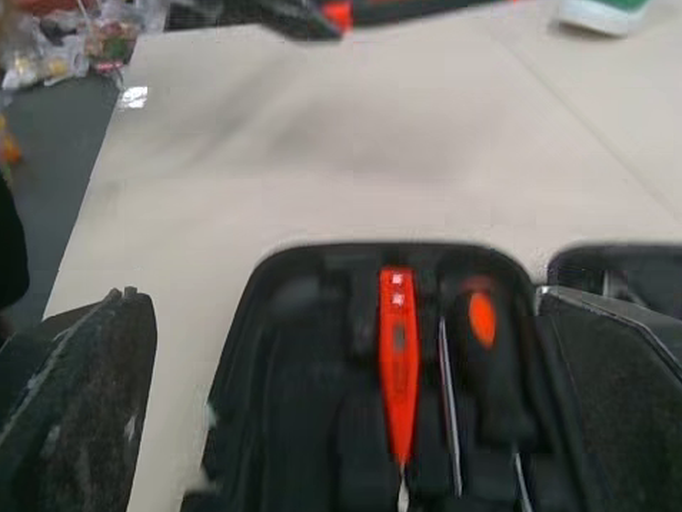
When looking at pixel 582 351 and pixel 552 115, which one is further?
pixel 552 115

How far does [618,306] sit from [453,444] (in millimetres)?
154

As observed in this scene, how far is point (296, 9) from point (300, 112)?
0.18 m

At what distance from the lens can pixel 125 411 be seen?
8.0 centimetres

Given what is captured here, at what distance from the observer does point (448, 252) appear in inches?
11.80

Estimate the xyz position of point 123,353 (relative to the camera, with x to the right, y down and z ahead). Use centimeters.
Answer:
(-3.2, 1.4, 8.1)

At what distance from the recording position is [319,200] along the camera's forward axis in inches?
15.05

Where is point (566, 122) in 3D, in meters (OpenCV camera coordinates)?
(0.180, -0.108, 0.460)

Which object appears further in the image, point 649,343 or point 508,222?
point 508,222

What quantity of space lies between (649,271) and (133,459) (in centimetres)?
28.1

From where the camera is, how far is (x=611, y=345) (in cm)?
8.1

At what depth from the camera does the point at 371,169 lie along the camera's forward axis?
410 mm

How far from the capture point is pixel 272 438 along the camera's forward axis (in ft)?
0.78

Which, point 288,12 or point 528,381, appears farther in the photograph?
point 288,12

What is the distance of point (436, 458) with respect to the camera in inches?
8.58

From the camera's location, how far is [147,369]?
0.305ft

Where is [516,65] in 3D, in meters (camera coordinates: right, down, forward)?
(0.166, -0.183, 0.544)

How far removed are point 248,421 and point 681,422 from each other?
0.18m

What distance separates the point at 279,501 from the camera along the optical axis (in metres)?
0.22

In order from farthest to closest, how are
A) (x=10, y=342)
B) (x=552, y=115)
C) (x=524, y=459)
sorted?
(x=552, y=115) > (x=524, y=459) > (x=10, y=342)

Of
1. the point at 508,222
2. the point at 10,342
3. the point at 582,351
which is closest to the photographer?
the point at 10,342

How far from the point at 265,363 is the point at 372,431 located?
0.208ft

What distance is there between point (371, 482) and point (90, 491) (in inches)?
6.35
